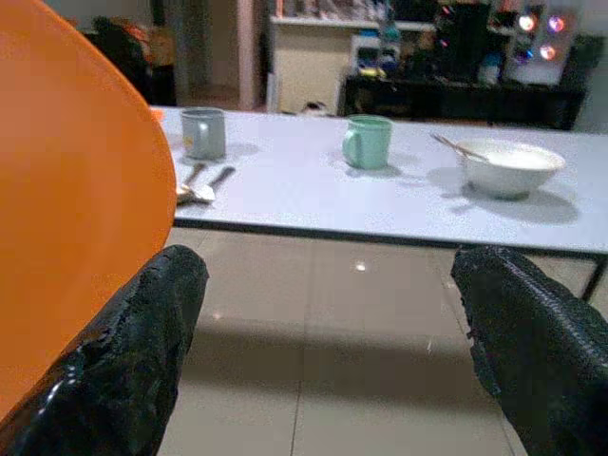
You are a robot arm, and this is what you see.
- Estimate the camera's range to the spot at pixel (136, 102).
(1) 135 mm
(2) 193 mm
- (2)
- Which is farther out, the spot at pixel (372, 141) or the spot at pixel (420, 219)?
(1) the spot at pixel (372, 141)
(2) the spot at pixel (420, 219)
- (1)
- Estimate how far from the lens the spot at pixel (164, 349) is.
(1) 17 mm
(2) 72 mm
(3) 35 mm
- (2)
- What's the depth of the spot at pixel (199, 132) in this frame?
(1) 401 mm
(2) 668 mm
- (2)
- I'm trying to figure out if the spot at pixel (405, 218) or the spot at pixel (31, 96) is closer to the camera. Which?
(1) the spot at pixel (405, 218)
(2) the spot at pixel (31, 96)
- (2)
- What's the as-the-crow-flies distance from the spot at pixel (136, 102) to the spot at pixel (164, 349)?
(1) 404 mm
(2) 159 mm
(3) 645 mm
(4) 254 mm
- (2)
